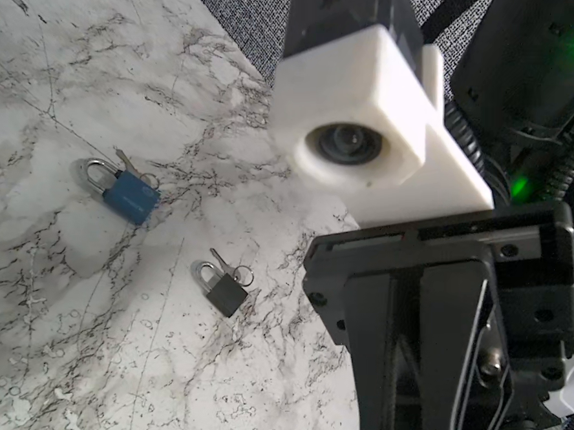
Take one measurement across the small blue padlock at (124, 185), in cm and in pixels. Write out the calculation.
Physical span ~ 6.6 cm
Edges: (89, 159), (153, 207)
Span in pixels = sqrt((153 - 89)**2 + (207 - 159)**2) = 80 px
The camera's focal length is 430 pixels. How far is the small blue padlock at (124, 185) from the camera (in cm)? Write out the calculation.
Depth = focal length * physical span / span in pixels = 430 * 6.6 / 80 = 35.5 cm
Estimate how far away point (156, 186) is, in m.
0.395
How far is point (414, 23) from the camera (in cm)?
12.0
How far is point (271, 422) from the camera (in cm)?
37.2
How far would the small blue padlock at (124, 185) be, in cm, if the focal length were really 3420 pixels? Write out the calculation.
Depth = focal length * physical span / span in pixels = 3420 * 6.6 / 80 = 282.1 cm
